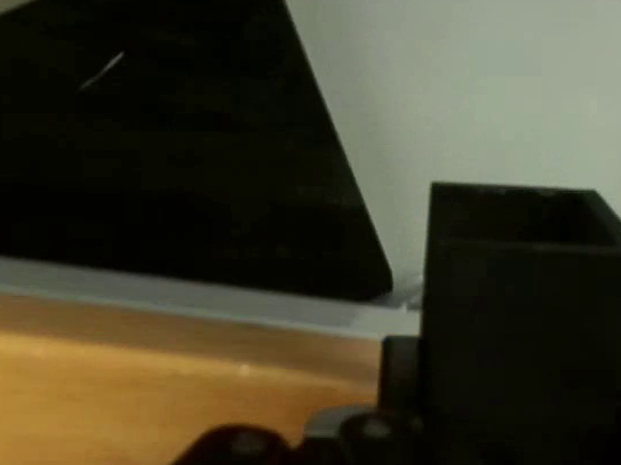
Work out how far the black block @ <533, 327> is from the camera's viewpoint. (Unit: inches) Answer in a sentence. Answer: The z-distance from the camera to the black block @ <533, 327> is 5.0 inches.
Checking: how far is the black block @ <533, 327> from point <46, 71>? (Unit: inches) Answer in a sentence. Answer: The segment joining the black block @ <533, 327> and point <46, 71> has a length of 9.1 inches.
What's the depth of point <469, 13> in this frame? (Unit: inches) Answer in a sentence. Answer: Point <469, 13> appears at a camera distance of 13.5 inches.
Depth of point <46, 71> from the viewer? (Unit: inches) Answer in a sentence. Answer: Seen from the camera, point <46, 71> lies at a depth of 12.1 inches.
How far is point <255, 399> located from point <34, 31>? (Unit: inches) Answer in a sentence. Answer: The distance from point <255, 399> to point <34, 31> is 6.6 inches.
When you look at this picture and think about how far things are from the camera, which would you say is nearer, point <34, 31> or point <556, 383>? Answer in a sentence. Answer: Between point <556, 383> and point <34, 31>, the nearer to the camera turns out to be point <556, 383>.
